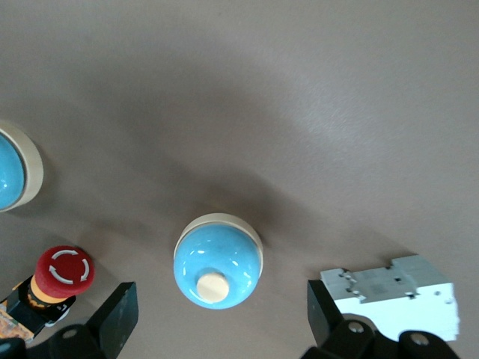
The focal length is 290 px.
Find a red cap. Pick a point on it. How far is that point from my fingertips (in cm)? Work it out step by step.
Where the fingertips would meet: pixel (222, 286), depth ≈ 16.4 cm
Red cap: pixel (65, 269), depth ≈ 19.7 cm
Ahead = object depth - fingertip depth = 19.7 - 16.4 = 3.3 cm
Right of the fingertips ≈ -11.0 cm
Down from the fingertips ≈ 0.1 cm
Total distance = √(ahead² + right² + down²) = √(3.3² + (-11.0)² + 0.1²) = 11.5 cm
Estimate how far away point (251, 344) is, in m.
0.228
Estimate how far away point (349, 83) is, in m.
0.178
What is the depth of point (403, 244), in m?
0.201
